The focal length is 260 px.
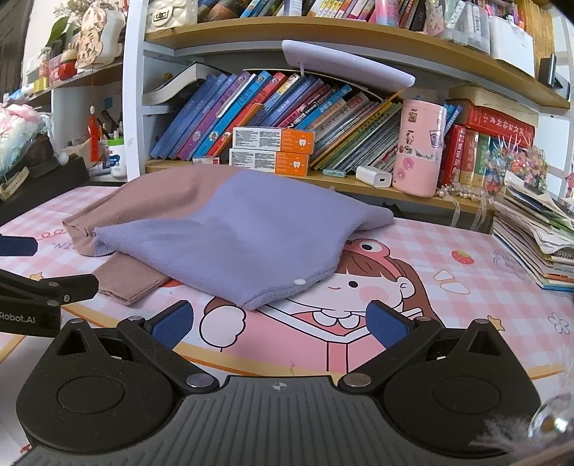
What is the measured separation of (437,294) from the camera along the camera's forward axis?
23.9cm

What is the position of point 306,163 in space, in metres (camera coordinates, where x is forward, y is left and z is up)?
(0.462, -0.052, 0.134)

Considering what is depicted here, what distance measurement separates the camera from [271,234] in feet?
1.015

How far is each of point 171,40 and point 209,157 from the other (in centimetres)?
28.7

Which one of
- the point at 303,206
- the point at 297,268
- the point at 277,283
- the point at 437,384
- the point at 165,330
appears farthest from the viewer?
the point at 303,206

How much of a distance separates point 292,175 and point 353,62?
0.747ft

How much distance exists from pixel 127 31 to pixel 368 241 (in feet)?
2.007

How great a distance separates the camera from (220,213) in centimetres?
34.9

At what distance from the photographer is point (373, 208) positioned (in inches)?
13.79

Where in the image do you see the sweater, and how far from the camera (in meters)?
[251,237], 0.308 meters

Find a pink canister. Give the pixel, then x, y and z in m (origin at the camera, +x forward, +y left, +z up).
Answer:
[420,146], at (0.382, -0.237, 0.154)

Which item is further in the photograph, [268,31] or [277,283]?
[268,31]

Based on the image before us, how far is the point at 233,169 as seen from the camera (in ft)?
1.277

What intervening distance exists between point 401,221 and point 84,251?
18.64 inches

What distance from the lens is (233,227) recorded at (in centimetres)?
33.0

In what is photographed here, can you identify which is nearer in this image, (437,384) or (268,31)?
(437,384)

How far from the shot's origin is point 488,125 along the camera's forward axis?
0.408 meters

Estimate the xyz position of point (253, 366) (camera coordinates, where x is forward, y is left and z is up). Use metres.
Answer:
(0.165, 0.016, -0.085)

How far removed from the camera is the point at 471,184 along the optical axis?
0.508 m
